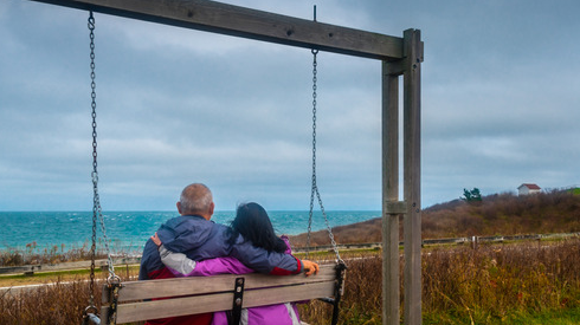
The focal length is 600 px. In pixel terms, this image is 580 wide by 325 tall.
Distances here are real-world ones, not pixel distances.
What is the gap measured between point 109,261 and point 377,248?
18060mm

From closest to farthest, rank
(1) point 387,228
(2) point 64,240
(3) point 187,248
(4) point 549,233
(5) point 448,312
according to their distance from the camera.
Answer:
1. (3) point 187,248
2. (1) point 387,228
3. (5) point 448,312
4. (4) point 549,233
5. (2) point 64,240

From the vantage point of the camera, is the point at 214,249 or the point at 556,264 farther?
the point at 556,264

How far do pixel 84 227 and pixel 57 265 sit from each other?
177ft

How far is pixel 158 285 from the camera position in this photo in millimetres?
3782

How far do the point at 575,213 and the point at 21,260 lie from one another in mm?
30572

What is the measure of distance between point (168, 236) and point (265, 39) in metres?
1.63

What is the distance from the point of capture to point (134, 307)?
3.73 meters

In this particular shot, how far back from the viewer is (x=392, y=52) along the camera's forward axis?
16.1 ft

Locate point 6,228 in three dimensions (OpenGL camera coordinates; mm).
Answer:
(-30815, -7282, -67452)

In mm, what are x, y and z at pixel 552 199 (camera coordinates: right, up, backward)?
(17328, -2418, -38390)

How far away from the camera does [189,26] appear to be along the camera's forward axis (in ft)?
14.0

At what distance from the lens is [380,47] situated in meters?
4.88

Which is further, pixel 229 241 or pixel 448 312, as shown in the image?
pixel 448 312

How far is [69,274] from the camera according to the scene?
16.5 m

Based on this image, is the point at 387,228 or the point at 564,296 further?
the point at 564,296

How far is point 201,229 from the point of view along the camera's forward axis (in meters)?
4.10

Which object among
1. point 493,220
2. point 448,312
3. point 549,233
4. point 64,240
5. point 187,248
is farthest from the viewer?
point 64,240

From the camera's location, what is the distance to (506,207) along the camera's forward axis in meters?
37.4

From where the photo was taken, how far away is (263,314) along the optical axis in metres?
4.24

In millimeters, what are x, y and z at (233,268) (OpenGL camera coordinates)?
(-386, -741, -4170)

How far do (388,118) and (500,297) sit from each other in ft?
15.6

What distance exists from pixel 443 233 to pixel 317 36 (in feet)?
82.5
